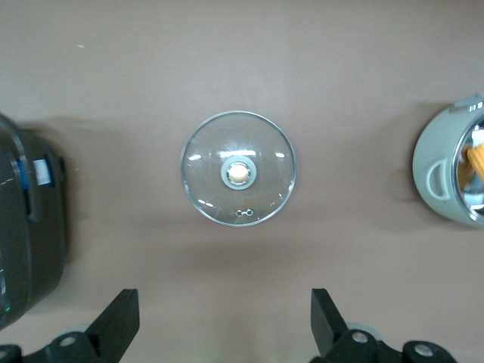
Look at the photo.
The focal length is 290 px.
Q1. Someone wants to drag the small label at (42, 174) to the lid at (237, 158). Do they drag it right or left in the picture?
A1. right

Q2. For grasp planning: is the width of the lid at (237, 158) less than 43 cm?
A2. yes

